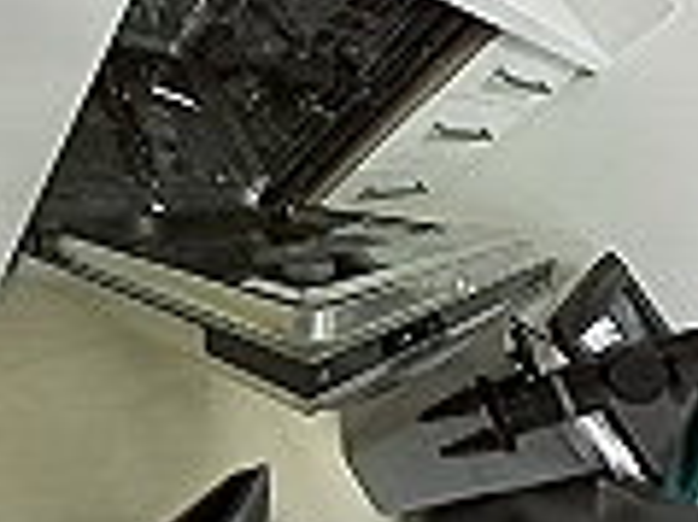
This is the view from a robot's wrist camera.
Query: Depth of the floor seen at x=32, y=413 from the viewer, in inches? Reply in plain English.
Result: In this image, the depth of the floor seen at x=32, y=413 is roughly 36.9 in.
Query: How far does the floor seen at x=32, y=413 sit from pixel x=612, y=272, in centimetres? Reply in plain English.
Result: The vector from pixel x=612, y=272 to the floor seen at x=32, y=413 has a length of 119.4 cm.
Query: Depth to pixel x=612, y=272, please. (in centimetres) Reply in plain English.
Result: The depth of pixel x=612, y=272 is 117.9 cm.
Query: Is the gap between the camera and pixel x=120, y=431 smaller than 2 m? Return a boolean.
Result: True
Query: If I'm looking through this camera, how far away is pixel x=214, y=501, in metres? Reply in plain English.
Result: The camera sees pixel x=214, y=501 at a depth of 0.111 m.
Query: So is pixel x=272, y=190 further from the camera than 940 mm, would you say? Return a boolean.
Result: True
